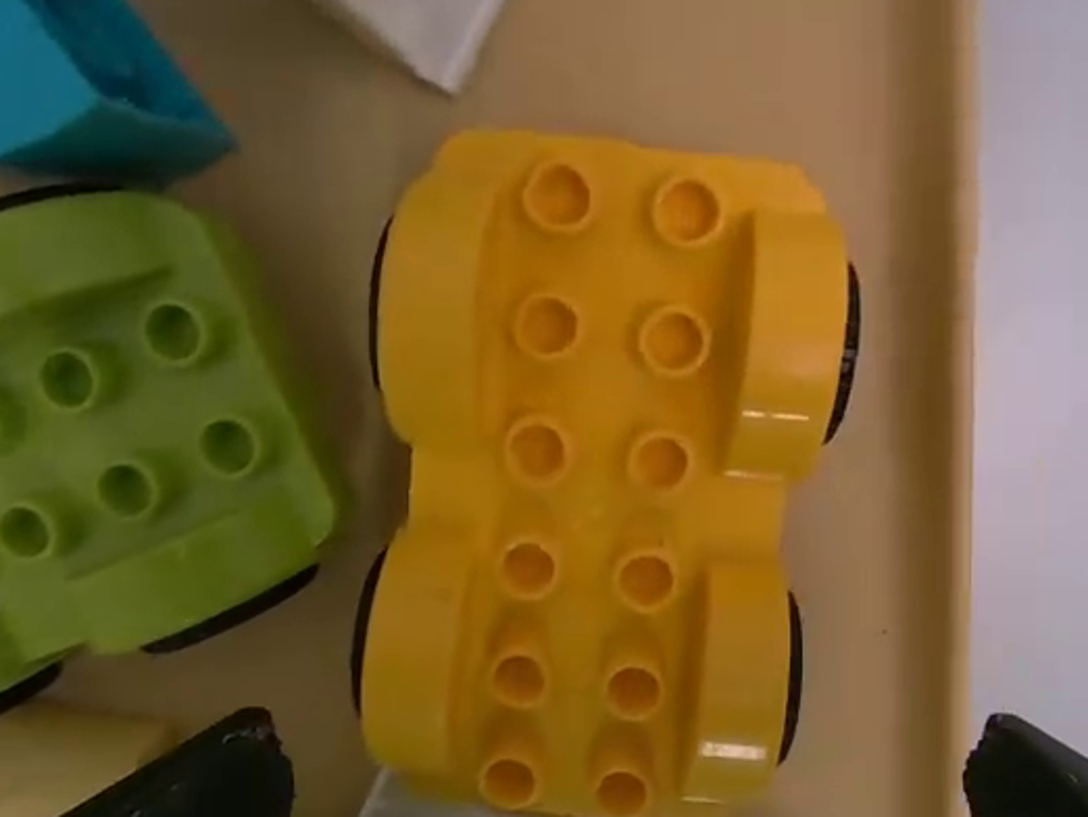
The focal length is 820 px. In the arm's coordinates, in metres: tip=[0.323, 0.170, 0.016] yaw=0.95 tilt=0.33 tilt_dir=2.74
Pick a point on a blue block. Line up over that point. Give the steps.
Blue block: at (57, 82)
Spot straight below the gripper: (633, 695)
Gap right in the image: about -0.064 m
Gap up in the image: about 0.078 m
Image right, in the arm's axes = (cos(yaw), sin(yaw)) = (cos(0.95), sin(0.95)) = (0.582, 0.813)
Image up, in the arm's axes = (-sin(yaw), cos(yaw)) = (-0.813, 0.582)
Move = gap right * image right + gap up * image up = -0.064 * (0.582, 0.813) + 0.078 * (-0.813, 0.582) = (-0.101, -0.007) m
Goal = tip + move = (0.323, 0.170) + (-0.101, -0.007) = (0.222, 0.163) m
Distance to move = sqrt((-0.101)^2 + (-0.007)^2) = 0.101 m
Lined up before the move (within 0.02 m)? 0.101 >= 0.02, so no
